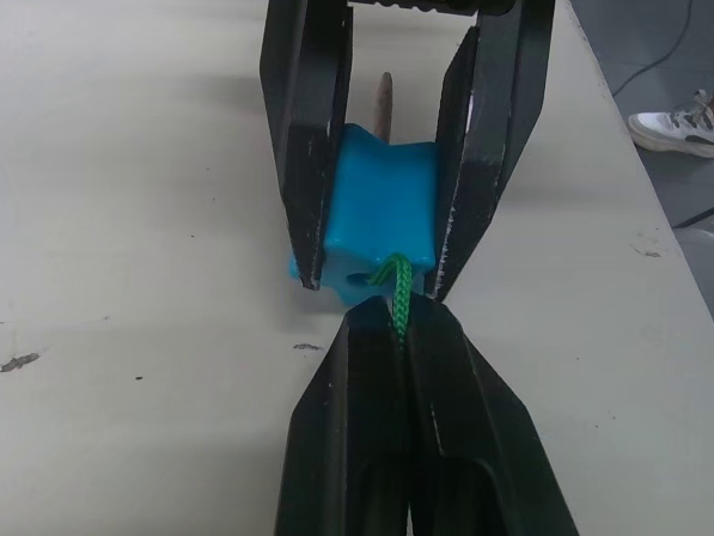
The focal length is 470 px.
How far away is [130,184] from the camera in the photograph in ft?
0.409

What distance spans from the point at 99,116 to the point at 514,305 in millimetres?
128

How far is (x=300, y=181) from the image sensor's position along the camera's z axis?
0.287ft

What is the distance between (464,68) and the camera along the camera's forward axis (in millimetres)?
91

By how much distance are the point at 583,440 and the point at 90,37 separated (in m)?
0.188

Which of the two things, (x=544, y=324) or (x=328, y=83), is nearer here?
(x=328, y=83)

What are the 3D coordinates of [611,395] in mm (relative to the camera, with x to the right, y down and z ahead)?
(57, 29, 107)

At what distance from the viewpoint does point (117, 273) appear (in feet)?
0.363

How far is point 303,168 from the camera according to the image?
3.43 inches

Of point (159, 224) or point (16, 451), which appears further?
point (159, 224)

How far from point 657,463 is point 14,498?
0.127 meters

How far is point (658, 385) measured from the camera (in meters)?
0.109

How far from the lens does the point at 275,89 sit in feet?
0.303

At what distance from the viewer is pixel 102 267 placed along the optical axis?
111 millimetres

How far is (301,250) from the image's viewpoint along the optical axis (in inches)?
3.52

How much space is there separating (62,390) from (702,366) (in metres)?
0.144

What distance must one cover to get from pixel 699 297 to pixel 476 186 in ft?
0.264

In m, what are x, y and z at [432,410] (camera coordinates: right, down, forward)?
(0.010, 0.019, 0.064)

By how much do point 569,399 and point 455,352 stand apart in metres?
0.045

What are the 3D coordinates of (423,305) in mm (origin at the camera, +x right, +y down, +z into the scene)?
(12, 7, 88)

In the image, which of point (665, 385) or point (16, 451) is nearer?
point (16, 451)
